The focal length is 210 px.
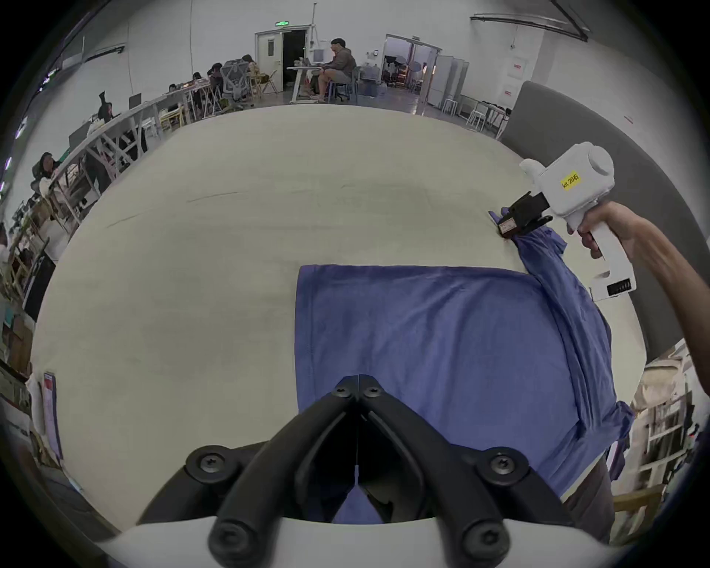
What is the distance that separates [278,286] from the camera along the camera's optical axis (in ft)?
0.707

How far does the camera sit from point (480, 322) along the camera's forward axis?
0.214 metres

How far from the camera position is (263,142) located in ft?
1.440

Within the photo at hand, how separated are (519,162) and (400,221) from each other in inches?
39.38

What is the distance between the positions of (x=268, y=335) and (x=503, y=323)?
0.268 m

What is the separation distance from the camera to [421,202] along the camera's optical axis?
332 millimetres

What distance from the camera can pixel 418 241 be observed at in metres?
0.276

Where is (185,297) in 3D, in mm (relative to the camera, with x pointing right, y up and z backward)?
(-196, -15, -192)

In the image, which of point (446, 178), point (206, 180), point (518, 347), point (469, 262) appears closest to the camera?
point (518, 347)

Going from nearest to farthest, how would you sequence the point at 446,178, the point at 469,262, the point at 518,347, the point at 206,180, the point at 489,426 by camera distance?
the point at 489,426, the point at 518,347, the point at 469,262, the point at 206,180, the point at 446,178

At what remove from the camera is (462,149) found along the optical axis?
58.3 centimetres

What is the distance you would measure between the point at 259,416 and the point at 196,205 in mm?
347

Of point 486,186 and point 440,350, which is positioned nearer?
point 440,350

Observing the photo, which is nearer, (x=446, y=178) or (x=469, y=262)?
(x=469, y=262)

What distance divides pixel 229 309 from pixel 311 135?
1.708 feet

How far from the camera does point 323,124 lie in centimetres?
55.2

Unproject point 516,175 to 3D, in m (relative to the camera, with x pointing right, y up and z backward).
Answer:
(0.606, 0.411, -0.566)

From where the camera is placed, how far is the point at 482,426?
15.1cm

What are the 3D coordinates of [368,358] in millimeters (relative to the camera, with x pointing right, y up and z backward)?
(12, -67, -184)

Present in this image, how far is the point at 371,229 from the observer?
27.8 centimetres

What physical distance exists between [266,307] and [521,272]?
0.366m

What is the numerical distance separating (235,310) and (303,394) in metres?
0.109

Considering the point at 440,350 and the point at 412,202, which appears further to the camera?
the point at 412,202
